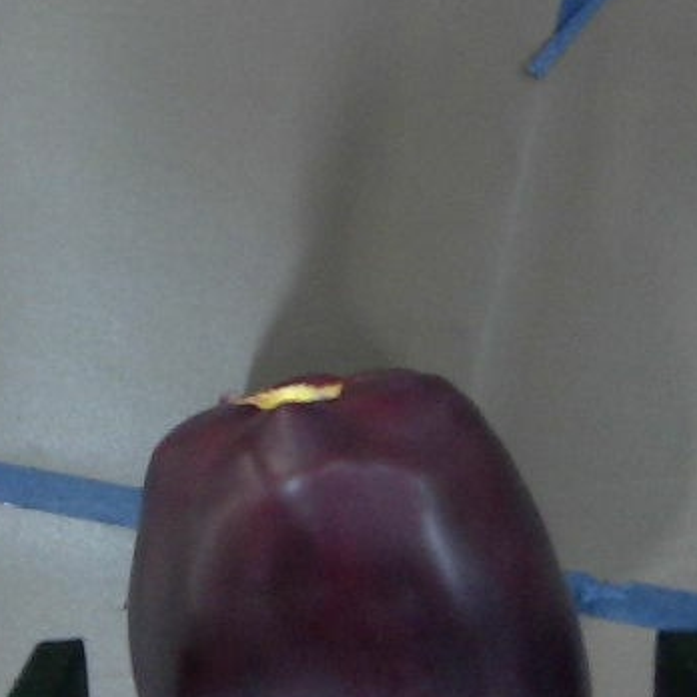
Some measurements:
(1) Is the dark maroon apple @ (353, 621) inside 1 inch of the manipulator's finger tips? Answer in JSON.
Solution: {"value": false}
